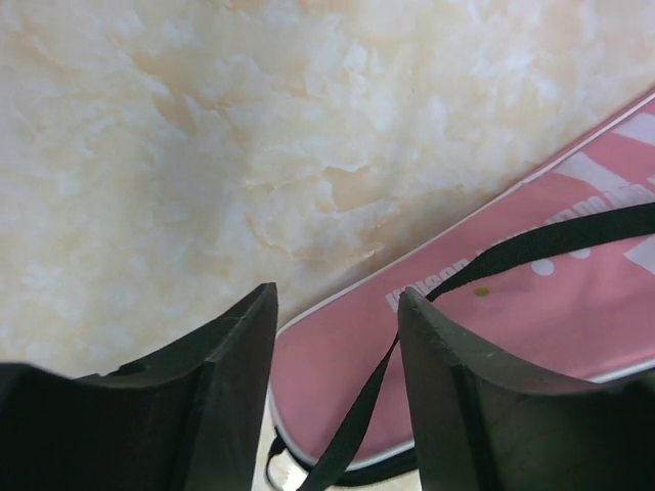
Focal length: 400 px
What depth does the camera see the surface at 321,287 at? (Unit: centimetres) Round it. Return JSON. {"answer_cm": 27}
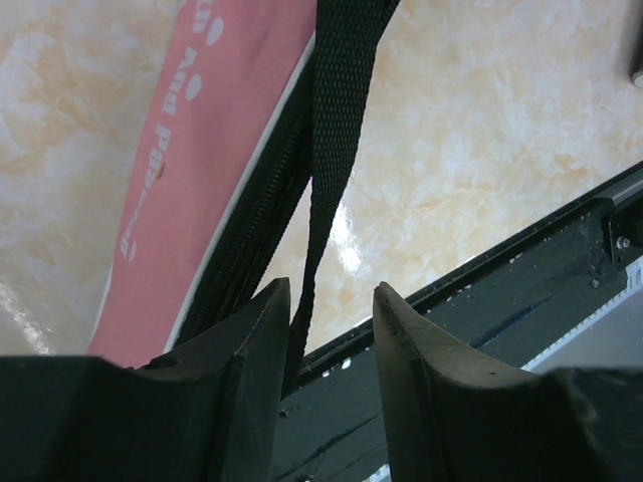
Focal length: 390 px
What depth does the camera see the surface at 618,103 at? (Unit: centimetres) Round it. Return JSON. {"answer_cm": 39}
